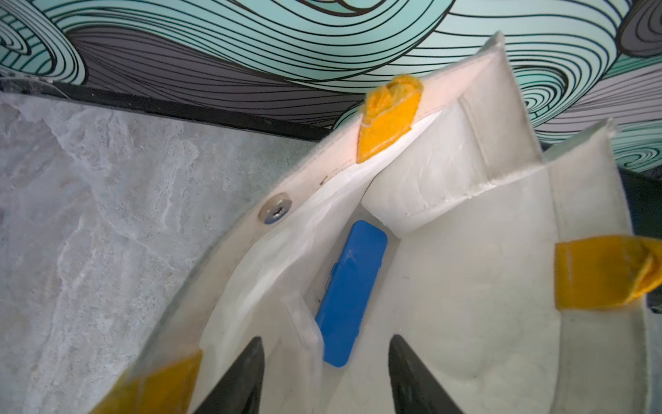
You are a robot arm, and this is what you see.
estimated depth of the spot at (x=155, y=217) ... 27.0 centimeters.
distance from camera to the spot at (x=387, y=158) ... 14.2 centimeters.
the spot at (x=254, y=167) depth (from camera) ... 31.4 centimeters.
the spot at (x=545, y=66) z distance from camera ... 28.0 centimeters.
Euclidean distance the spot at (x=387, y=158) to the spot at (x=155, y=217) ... 27.1 centimeters.
